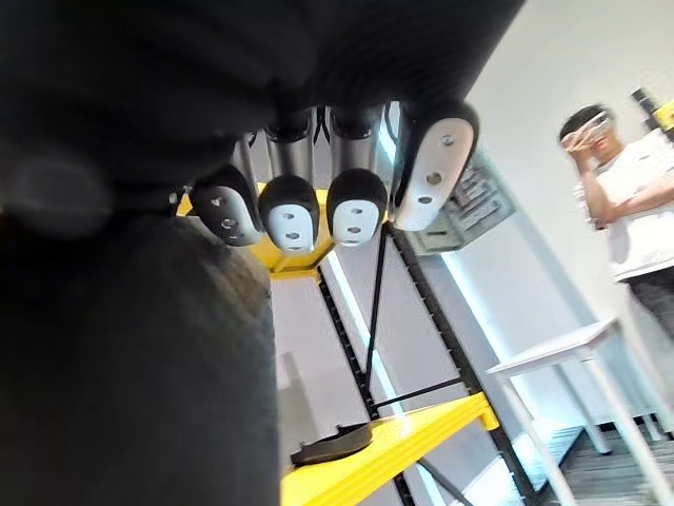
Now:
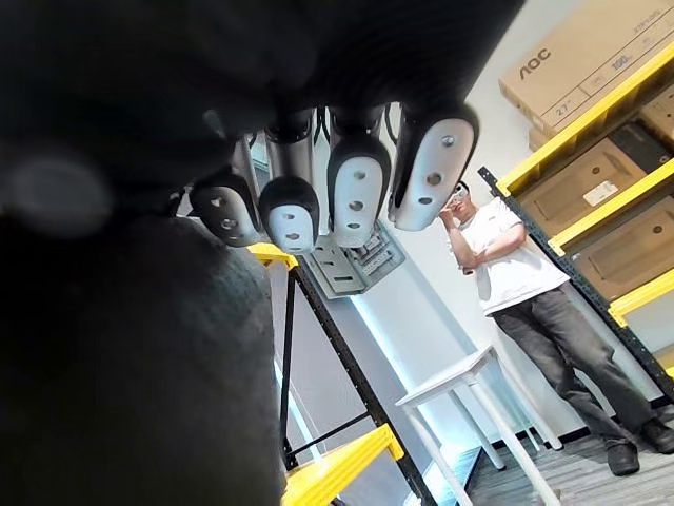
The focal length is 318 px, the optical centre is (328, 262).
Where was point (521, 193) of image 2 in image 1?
out of view
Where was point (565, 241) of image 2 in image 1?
out of view
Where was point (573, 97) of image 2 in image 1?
out of view
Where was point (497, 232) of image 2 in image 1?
[650, 176]
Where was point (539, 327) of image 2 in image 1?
out of view
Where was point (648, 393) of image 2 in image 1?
out of view
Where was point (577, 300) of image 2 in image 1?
out of view
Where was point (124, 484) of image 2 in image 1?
on the gripper
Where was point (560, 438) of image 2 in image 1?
out of view
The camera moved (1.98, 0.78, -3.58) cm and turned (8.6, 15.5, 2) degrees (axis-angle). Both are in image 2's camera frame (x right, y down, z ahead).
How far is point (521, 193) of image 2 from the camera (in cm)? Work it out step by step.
In image 1: out of view, so can't triangulate
Depth: about 168.6 cm
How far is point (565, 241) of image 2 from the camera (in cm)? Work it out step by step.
In image 1: out of view, so can't triangulate
Depth: about 147.2 cm
